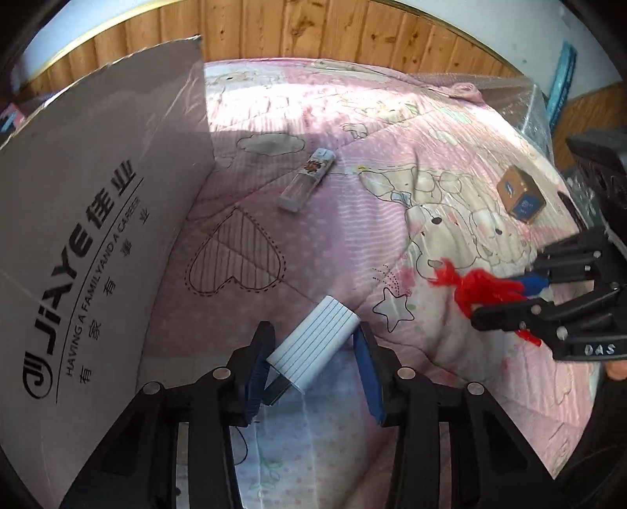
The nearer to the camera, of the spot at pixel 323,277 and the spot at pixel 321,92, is the spot at pixel 323,277.
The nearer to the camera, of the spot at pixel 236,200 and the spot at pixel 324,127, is the spot at pixel 236,200.
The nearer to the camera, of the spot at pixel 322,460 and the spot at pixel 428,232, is the spot at pixel 322,460.
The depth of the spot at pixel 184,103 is 111 millimetres.
